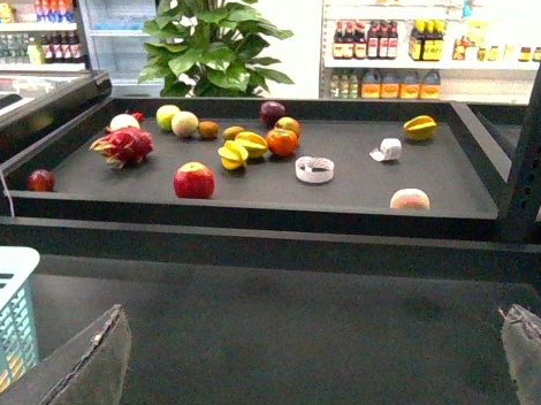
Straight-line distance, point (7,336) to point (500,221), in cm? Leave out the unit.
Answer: 77.1
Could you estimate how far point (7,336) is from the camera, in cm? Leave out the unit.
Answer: 52.1
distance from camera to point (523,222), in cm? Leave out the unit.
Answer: 78.0
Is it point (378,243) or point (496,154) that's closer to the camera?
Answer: point (378,243)
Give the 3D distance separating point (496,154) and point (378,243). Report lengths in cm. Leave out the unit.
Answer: 51.6
